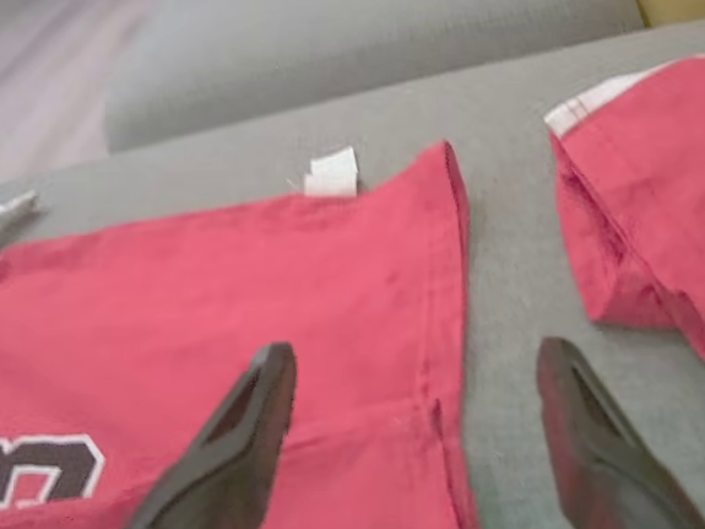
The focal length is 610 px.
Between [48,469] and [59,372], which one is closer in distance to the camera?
[48,469]

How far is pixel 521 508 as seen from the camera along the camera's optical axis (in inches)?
6.92

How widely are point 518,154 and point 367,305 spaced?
4.76 inches

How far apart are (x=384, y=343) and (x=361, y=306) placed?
25mm

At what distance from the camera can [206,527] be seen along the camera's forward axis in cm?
7.3

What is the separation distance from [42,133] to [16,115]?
8.23 inches

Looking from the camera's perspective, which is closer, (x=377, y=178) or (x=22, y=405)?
(x=22, y=405)

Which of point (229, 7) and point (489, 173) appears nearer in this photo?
point (489, 173)

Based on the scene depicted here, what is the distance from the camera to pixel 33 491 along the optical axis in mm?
227

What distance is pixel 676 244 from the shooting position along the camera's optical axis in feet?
0.655

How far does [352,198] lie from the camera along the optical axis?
1.003 feet

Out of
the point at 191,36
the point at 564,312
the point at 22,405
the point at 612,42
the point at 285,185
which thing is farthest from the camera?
the point at 191,36

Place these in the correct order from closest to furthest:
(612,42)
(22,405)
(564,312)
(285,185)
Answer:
(564,312)
(22,405)
(285,185)
(612,42)

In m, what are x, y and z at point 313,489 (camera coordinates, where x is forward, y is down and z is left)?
(0.194, 0.073, 0.013)

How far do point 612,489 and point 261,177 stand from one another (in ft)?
0.998

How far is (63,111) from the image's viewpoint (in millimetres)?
1632

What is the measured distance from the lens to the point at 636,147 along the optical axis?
0.237 m

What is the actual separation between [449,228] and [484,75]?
183 millimetres

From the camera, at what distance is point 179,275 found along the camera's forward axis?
29.5cm

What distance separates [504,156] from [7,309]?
25.8 centimetres

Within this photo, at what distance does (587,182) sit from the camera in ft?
0.781

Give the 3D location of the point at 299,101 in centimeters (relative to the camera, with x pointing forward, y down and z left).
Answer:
(60.1, -15.6, 4.9)

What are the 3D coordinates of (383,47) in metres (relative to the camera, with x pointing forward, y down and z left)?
(0.579, -0.202, -0.030)
